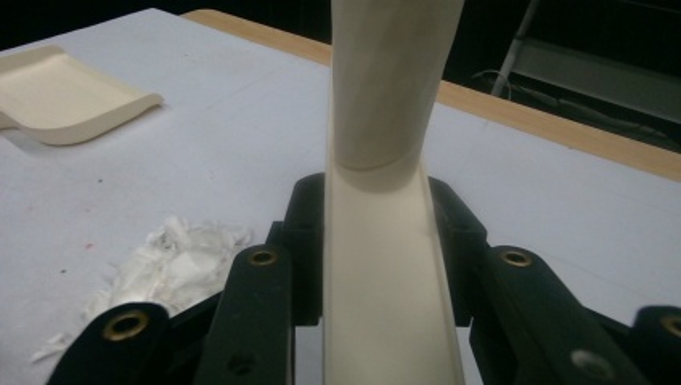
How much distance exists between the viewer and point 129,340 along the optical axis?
0.054m

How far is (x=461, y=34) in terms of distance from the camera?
1.573 metres

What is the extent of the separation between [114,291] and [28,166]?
15.6 centimetres

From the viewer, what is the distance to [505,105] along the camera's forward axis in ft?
1.389

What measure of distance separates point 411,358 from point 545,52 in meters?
1.669

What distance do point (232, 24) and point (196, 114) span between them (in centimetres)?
27.9

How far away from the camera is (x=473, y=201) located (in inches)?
10.70

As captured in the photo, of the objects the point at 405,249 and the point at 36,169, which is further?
the point at 36,169

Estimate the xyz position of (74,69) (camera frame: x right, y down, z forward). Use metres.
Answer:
(-0.289, -0.134, 0.378)

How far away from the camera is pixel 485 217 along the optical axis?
0.854 ft

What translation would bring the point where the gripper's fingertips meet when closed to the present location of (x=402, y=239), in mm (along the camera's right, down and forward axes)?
(6, 5, -29)

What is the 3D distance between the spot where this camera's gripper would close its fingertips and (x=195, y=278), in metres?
0.118

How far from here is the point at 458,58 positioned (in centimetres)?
164.1

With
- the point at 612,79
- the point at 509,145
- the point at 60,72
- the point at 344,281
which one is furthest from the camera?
the point at 612,79

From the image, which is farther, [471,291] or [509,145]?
[509,145]

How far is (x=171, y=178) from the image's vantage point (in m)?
0.268

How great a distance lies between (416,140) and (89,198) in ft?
0.834

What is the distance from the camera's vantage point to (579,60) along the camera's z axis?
1.359m

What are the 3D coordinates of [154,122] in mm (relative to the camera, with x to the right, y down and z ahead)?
(-169, -64, 318)

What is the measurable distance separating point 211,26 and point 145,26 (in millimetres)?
90

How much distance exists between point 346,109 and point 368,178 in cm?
2.1

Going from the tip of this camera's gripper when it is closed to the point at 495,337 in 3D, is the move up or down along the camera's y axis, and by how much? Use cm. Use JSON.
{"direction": "down", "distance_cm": 2.1}

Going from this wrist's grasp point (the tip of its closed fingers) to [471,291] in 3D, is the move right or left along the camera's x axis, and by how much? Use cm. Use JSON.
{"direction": "right", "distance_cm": 2.0}

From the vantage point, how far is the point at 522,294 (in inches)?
2.38

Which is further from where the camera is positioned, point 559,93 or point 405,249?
point 559,93

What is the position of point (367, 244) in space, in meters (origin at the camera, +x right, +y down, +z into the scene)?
(0.006, 0.012, 0.083)

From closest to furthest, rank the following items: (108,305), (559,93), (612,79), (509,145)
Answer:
1. (108,305)
2. (509,145)
3. (612,79)
4. (559,93)
